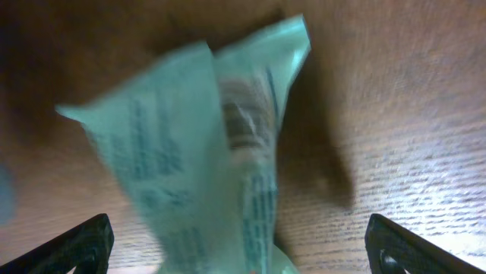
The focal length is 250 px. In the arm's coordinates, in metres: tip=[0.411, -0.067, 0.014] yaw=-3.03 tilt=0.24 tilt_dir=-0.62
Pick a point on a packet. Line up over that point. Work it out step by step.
Packet: at (181, 129)
Where the gripper would land: (240, 226)
Gap right in the picture ≈ -0.012 m
Gap up in the picture ≈ 0.043 m
Picture right, in the arm's axes = (cos(yaw), sin(yaw)) = (cos(-3.03), sin(-3.03)) = (-0.994, -0.111)
Picture up, in the arm's axes = (-sin(yaw), cos(yaw)) = (0.111, -0.994)
Move = gap right * picture right + gap up * picture up = -0.012 * (-0.994, -0.111) + 0.043 * (0.111, -0.994) = (0.017, -0.041) m
Target = tip + move = (0.411, -0.067) + (0.017, -0.041) = (0.428, -0.108) m
Length of the move = sqrt(0.017^2 + (-0.041)^2) = 0.044 m
Lined up to begin with (within 0.02 m)? 0.044 >= 0.02, so no
